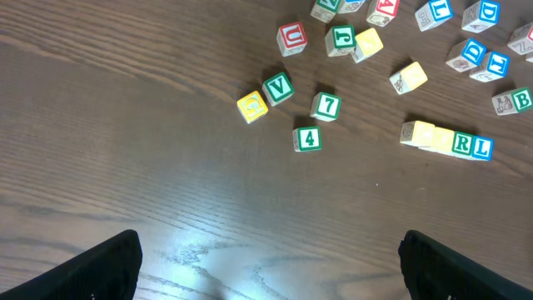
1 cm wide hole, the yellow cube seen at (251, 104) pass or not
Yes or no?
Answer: no
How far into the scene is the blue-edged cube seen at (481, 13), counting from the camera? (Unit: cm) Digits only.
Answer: 37.6
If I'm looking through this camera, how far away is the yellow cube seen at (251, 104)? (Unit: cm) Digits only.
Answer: 34.2
